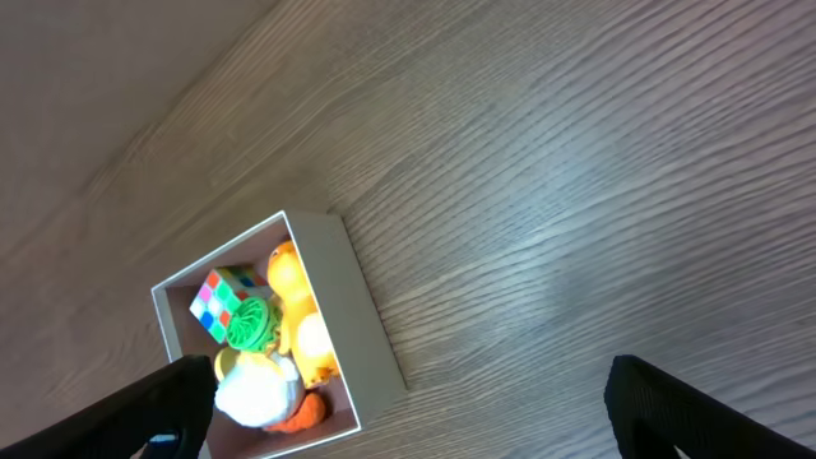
distance left right from fingers to the orange toy animal at x=304, y=333?
91 mm left.
How far should I advance the hand so its fingertips are level with the orange toy animal at x=304, y=333?
Approximately 224 mm.
Should the hand be moved left or right to match up with the cube at x=233, y=282?
Left.
